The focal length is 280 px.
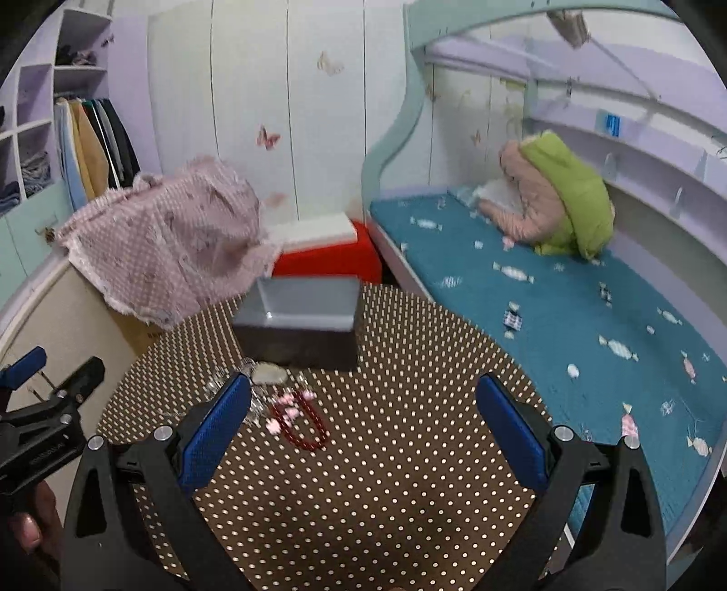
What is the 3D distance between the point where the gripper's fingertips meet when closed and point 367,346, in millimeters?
221

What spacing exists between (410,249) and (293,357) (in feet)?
2.957

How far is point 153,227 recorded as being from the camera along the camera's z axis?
646 millimetres

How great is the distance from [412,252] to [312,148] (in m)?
0.799

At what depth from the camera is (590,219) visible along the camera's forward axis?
89.7 cm

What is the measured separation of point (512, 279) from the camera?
36.74 inches

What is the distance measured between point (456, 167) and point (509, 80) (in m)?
0.768

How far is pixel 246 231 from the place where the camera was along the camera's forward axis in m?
1.160

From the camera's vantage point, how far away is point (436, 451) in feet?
0.763

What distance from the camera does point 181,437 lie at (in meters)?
0.063

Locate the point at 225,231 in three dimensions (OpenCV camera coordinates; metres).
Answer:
(-0.550, -0.259, 1.005)

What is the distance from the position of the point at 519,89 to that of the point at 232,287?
209.0 centimetres

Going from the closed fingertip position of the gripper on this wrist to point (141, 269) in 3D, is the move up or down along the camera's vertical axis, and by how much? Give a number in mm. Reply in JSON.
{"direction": "up", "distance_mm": 124}

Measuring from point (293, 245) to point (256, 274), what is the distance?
9.07 inches

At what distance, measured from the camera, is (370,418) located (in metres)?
0.267

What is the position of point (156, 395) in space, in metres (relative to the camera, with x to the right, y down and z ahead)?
(-0.271, 0.130, 0.278)

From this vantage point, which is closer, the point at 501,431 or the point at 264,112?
the point at 501,431

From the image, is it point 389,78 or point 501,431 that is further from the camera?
point 389,78

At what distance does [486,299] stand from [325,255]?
777mm

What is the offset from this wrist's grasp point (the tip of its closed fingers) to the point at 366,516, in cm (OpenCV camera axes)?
(0.2, 15.0, 5.5)

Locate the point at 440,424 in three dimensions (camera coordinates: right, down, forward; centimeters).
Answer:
(7.8, 12.9, 25.5)

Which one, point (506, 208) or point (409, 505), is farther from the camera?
point (506, 208)

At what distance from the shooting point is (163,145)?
3.419 ft

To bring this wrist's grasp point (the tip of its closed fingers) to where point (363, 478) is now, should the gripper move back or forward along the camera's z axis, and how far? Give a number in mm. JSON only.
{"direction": "forward", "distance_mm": 87}

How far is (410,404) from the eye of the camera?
27.8cm

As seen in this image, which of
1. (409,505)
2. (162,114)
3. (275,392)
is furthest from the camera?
(162,114)

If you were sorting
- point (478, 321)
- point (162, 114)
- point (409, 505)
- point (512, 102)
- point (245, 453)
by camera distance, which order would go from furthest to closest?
point (512, 102) > point (162, 114) > point (478, 321) > point (245, 453) > point (409, 505)
